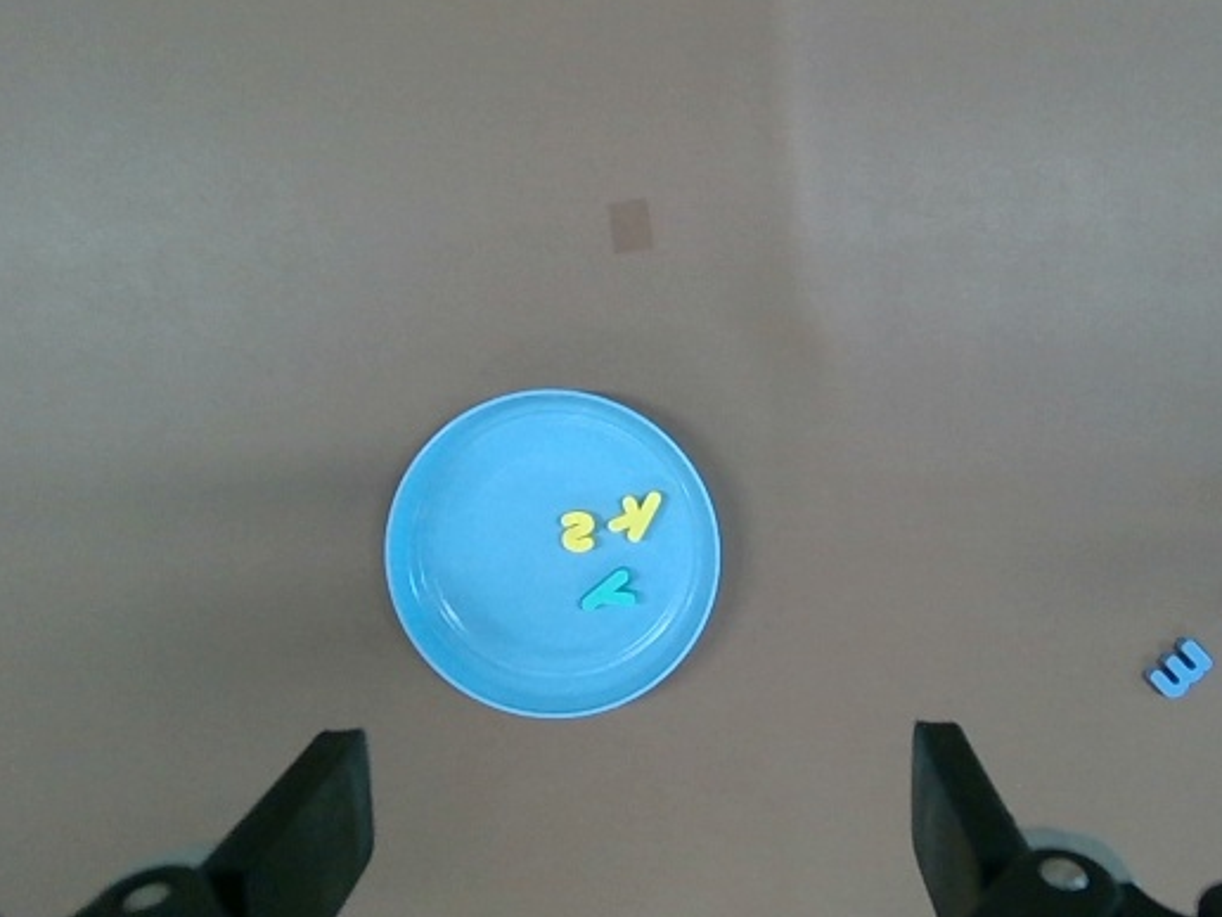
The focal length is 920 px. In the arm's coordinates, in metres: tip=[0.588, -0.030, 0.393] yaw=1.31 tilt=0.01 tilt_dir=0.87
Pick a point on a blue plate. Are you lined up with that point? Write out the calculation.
Blue plate: at (550, 586)
Spot straight below the gripper: (682, 438)
Gap right in the picture ≈ -0.083 m
Gap up in the picture ≈ -0.089 m
Picture right, in the arm's axes = (cos(yaw), sin(yaw)) = (cos(1.31), sin(1.31)) = (0.258, 0.966)
Picture up, in the arm's axes = (-sin(yaw), cos(yaw)) = (-0.966, 0.258)
Move = gap right × picture right + gap up × picture up = -0.083 × (0.258, 0.966) + (-0.089) × (-0.966, 0.258) = (0.065, -0.103) m
Goal = tip + move = (0.588, -0.030) + (0.065, -0.103) = (0.653, -0.133) m
Length of the move = √(0.065² + (-0.103)²) = 0.122 m
Lined up (within 0.02 m)? 0.122 ≥ 0.02, so no
